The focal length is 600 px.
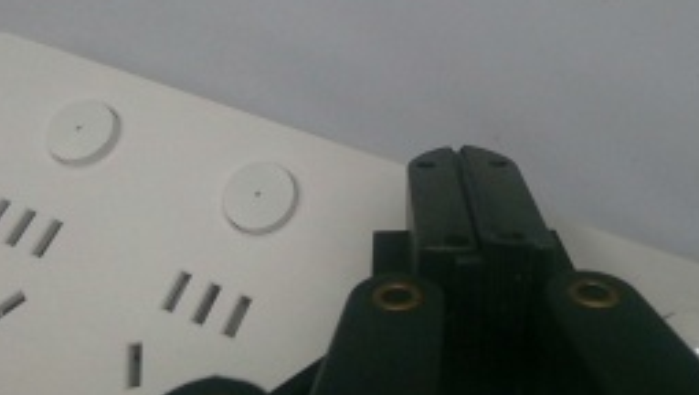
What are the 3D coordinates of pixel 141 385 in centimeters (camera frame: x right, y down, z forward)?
(-3.6, 3.2, 10.7)

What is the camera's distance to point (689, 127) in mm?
148

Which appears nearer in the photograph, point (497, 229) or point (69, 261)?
point (497, 229)

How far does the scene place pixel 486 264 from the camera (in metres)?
0.07

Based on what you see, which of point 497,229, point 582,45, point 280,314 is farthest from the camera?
point 582,45

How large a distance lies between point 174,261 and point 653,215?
11.0 centimetres

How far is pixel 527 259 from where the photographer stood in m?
0.07

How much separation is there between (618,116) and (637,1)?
0.129ft

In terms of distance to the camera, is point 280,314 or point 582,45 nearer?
point 280,314

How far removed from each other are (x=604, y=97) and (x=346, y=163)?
80mm

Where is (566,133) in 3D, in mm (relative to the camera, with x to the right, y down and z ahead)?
(57, -17, 151)

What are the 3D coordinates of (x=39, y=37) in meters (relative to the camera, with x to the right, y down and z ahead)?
(-0.090, -0.047, 0.178)

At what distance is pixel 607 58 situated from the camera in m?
0.16

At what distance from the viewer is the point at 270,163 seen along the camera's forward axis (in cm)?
12.0

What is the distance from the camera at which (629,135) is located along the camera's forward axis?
0.15 meters

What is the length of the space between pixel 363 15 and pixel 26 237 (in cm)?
10.3

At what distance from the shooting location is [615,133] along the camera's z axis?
0.15 m

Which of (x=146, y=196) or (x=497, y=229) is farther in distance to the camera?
(x=146, y=196)

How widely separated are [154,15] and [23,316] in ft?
0.32

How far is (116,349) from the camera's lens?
110 mm

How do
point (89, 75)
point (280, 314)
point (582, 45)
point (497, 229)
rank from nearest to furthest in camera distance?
point (497, 229), point (280, 314), point (89, 75), point (582, 45)

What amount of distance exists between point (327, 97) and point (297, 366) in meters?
0.08

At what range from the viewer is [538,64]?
16.0cm
